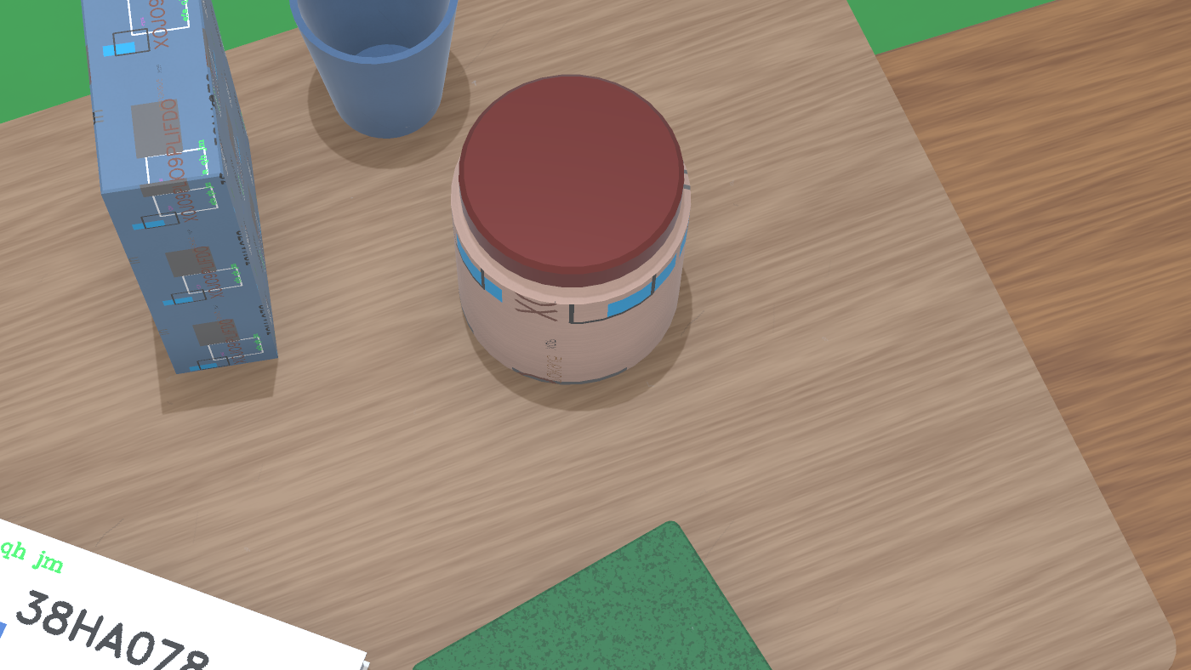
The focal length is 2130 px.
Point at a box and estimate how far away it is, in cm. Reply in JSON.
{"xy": [179, 177], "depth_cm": 70.0}
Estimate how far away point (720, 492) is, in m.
0.83
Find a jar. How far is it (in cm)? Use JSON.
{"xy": [570, 228], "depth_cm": 75.6}
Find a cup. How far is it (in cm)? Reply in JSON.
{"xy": [383, 82], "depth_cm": 82.8}
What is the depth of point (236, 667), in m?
0.78
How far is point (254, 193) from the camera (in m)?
0.86
